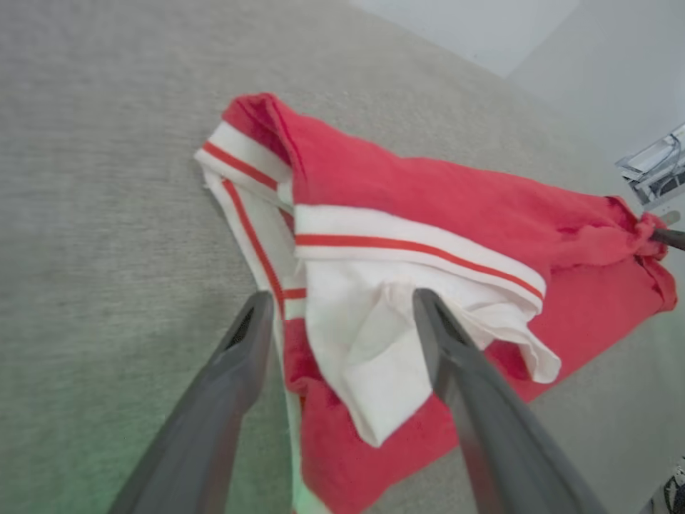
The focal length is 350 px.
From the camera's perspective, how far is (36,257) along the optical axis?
0.11m

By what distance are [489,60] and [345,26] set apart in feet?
1.55

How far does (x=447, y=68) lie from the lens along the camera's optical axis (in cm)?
32.9

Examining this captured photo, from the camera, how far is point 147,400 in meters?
0.11

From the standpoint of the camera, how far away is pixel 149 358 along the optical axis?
114mm

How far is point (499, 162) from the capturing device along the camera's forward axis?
0.29 meters

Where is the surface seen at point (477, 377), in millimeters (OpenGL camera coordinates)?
(28, -25, -73)

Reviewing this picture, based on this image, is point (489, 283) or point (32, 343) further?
point (489, 283)

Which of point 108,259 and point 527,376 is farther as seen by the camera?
point 527,376

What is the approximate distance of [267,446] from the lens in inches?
4.77

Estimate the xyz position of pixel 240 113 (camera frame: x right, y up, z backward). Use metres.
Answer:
(-0.042, 0.059, -0.143)

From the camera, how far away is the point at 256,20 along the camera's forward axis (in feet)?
0.73

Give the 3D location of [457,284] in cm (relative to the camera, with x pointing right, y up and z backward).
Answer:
(5.3, -1.3, -16.5)

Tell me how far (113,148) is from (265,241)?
7.0 centimetres

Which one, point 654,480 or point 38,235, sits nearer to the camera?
point 38,235

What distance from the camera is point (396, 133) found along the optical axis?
0.23m

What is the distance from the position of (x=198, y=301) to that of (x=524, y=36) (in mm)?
726

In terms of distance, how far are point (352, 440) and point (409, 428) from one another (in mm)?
26

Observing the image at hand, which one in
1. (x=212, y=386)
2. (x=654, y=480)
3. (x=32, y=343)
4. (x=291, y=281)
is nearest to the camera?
(x=212, y=386)

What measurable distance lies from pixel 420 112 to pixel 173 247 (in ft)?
0.68

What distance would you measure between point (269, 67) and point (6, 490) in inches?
8.37

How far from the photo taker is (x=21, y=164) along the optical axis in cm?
12.0

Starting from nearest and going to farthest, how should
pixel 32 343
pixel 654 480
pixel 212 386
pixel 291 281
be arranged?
pixel 212 386 < pixel 32 343 < pixel 291 281 < pixel 654 480
